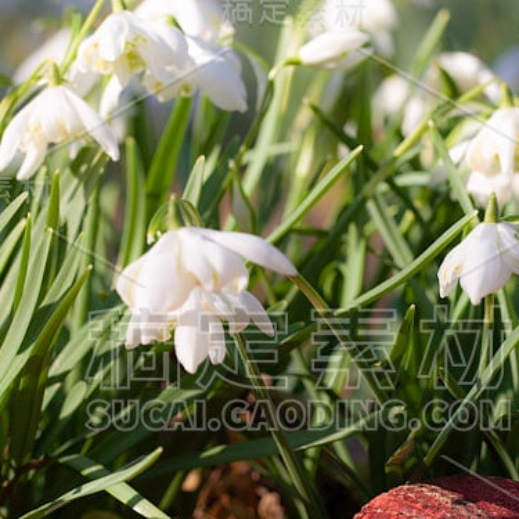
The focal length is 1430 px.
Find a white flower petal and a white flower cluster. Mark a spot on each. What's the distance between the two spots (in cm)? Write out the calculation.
White flower petal: pixel (249, 249), depth ~ 27.1 cm
White flower cluster: pixel (197, 291), depth ~ 28.0 cm
Difference across the image ~ 1.3 cm
Depth difference = 28.0 - 27.1 = 0.9 cm
Total distance = sqrt(difference across the image**2 + depth difference**2) = sqrt(1.3**2 + 0.9**2) = 1.6 cm
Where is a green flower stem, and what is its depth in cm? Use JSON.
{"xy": [291, 461], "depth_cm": 32.1}
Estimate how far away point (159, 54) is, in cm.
32.1
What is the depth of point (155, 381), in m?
0.352
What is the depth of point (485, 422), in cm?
34.0
